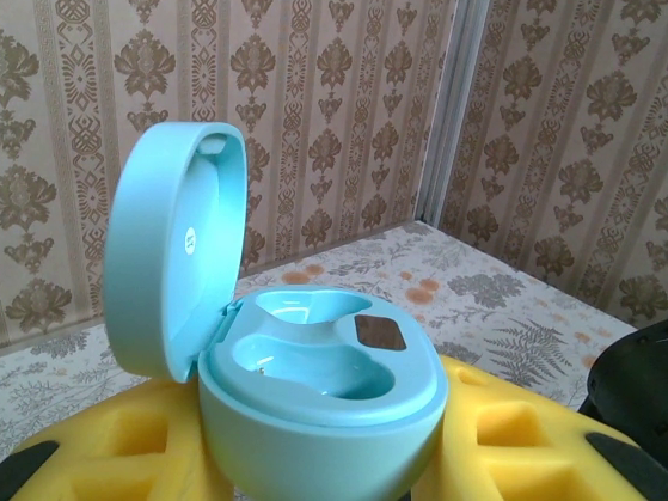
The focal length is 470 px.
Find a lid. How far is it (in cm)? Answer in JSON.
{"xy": [165, 246], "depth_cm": 5.4}
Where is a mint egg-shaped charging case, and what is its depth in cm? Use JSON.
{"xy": [257, 350], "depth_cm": 7.7}
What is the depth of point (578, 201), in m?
0.745
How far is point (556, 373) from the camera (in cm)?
55.6
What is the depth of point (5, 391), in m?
0.453
